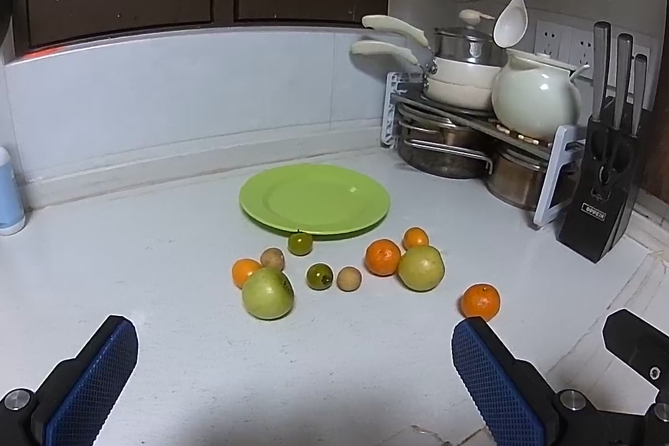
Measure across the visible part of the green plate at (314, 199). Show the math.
Real size ≈ 22.1 cm
Edges: (239, 199), (389, 199)
Apparent size = 389 - 239 = 150 px
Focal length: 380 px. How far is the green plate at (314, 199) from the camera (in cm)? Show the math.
Distance = focal length · real size / apparent size = 380 · 22.1 / 150 = 56.0 cm
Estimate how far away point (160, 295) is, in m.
0.393
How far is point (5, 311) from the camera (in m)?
0.339
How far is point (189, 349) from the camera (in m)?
0.327
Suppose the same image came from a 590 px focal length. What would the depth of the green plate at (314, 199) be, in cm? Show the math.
Distance = focal length · real size / apparent size = 590 · 22.1 / 150 = 86.9 cm
